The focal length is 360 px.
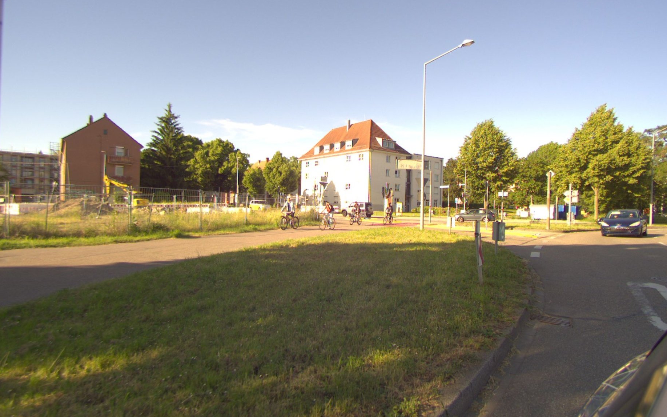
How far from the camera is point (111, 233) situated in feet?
44.1

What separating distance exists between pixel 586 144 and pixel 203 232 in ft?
128

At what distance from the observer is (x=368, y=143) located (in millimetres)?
68423

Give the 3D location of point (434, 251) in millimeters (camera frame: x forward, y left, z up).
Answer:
(10314, -2854, -1165)

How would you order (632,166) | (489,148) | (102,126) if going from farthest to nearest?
(102,126), (489,148), (632,166)

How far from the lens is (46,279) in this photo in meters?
6.77

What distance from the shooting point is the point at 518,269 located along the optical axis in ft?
24.8

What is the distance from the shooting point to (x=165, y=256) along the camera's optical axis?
31.8 ft

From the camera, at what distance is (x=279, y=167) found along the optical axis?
228 ft

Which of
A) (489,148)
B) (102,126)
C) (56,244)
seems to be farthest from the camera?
(102,126)

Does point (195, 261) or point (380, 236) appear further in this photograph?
point (380, 236)

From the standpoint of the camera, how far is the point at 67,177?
48877 mm

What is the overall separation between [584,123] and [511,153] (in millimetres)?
7561

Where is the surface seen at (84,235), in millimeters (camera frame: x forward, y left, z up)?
(12740, 8952, -932)

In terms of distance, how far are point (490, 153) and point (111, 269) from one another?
4338 cm

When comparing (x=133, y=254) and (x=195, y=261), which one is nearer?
(x=195, y=261)

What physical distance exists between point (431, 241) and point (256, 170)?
6865cm

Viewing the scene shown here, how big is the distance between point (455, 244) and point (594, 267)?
4031mm

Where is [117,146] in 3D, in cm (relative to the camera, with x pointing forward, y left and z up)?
(5258, 3199, 887)

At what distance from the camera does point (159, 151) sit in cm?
6391

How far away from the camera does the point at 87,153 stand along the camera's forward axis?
165 ft

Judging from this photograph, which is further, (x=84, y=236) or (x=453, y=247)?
(x=84, y=236)

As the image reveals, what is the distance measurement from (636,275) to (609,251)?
480 cm
